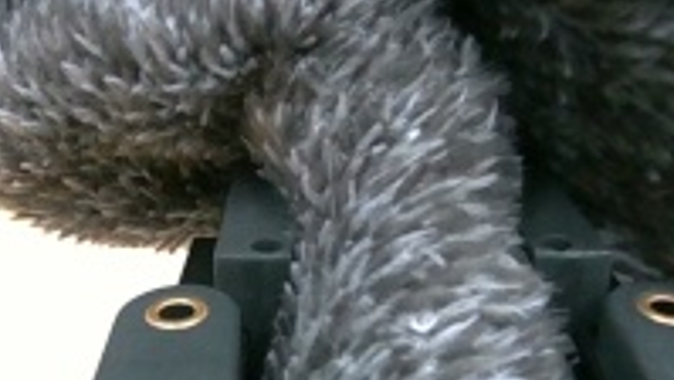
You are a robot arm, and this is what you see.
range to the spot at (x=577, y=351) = 8.1 cm
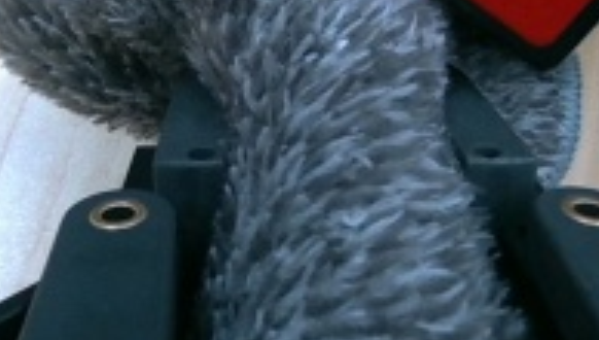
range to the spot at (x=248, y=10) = 8.4 cm
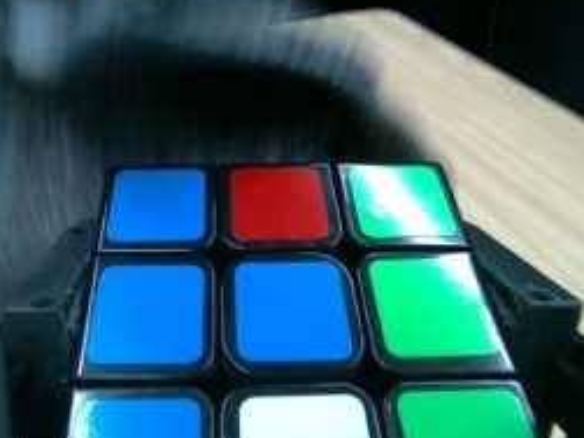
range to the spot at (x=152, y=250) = 7.9 cm
